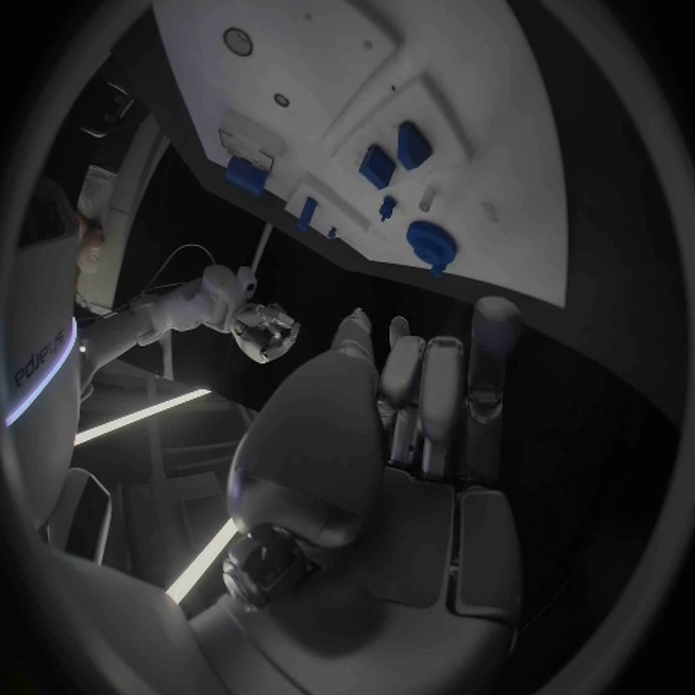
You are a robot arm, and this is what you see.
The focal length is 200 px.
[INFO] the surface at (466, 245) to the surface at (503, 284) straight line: 68 mm
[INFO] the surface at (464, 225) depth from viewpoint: 153 mm
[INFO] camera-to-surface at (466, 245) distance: 179 mm
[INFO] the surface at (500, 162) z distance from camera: 77 mm
